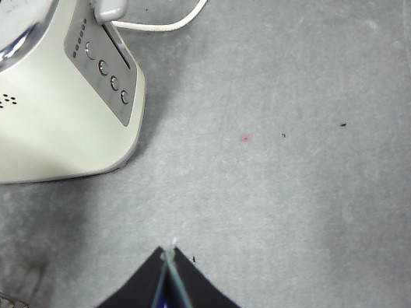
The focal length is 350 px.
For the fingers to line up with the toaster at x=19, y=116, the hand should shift 0.12m to the left.
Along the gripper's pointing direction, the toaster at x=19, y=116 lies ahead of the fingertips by 0.17m.
